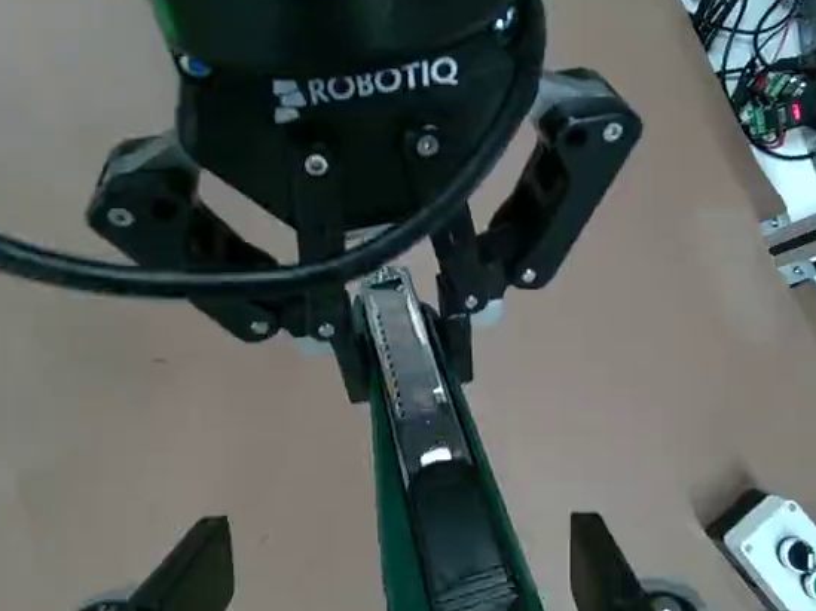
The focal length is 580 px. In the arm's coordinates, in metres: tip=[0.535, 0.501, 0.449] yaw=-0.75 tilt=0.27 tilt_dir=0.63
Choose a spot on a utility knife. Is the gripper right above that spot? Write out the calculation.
Utility knife: at (433, 507)
Going straight down, the gripper lands at: (405, 517)
Gap right in the image ≈ 0.006 m
Gap up in the image ≈ 0.008 m
Image right, in the arm's axes = (cos(yaw), sin(yaw)) = (cos(-0.75), sin(-0.75)) = (0.732, -0.682)
Image up, in the arm's axes = (-sin(yaw), cos(yaw)) = (0.682, 0.732)
Move = gap right · image right + gap up · image up = 0.006 · (0.732, -0.682) + 0.008 · (0.682, 0.732) = (0.010, 0.002) m
Goal = tip + move = (0.535, 0.501) + (0.010, 0.002) = (0.545, 0.503) m
Length of the move = √(0.010² + 0.002²) = 0.010 m
Lined up (within 0.02 m)? 0.010 < 0.02, so yes
